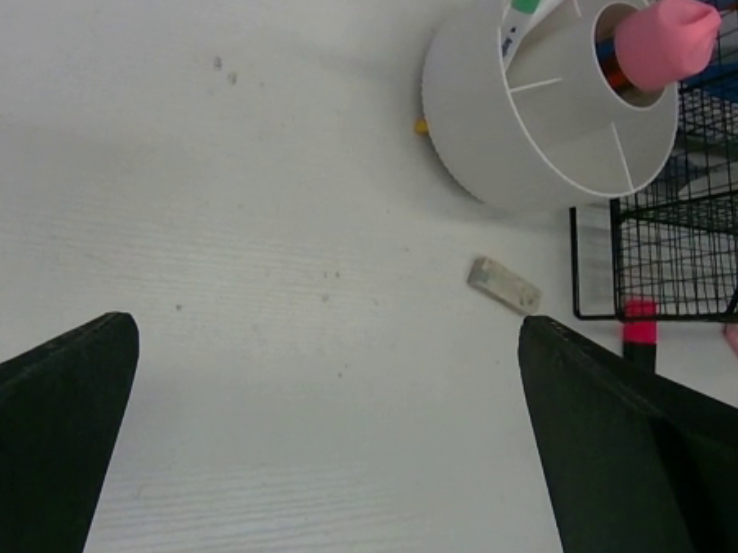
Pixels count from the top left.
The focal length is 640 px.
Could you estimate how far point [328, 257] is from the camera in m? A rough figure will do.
0.38 m

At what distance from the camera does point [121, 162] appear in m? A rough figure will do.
0.32 m

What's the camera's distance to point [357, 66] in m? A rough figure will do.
0.40 m

